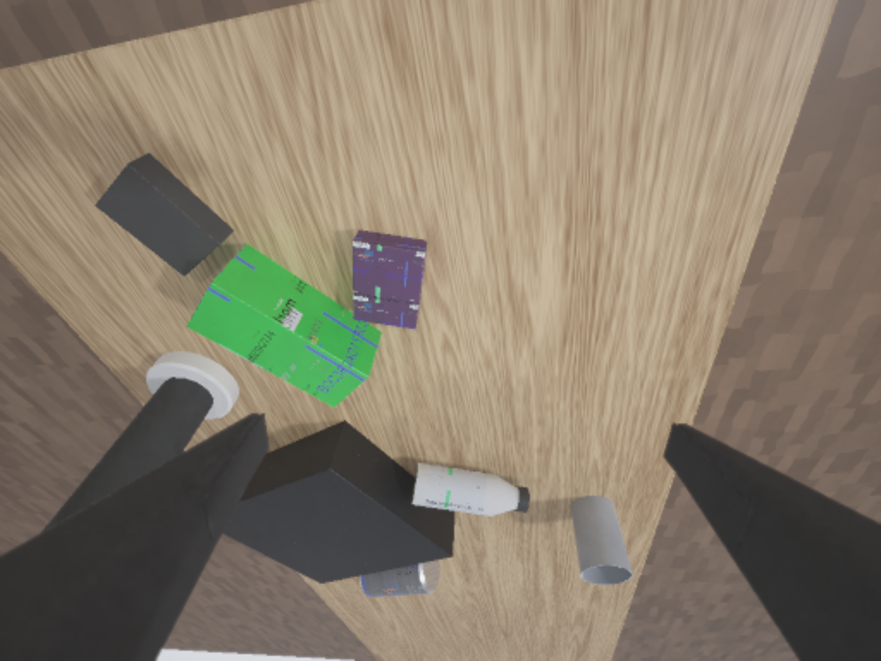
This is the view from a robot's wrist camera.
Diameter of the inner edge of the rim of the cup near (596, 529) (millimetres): 56
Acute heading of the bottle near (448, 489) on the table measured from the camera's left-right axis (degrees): 8
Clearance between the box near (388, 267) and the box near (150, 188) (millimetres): 101
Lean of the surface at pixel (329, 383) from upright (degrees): 90
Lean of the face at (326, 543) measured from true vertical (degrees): 90
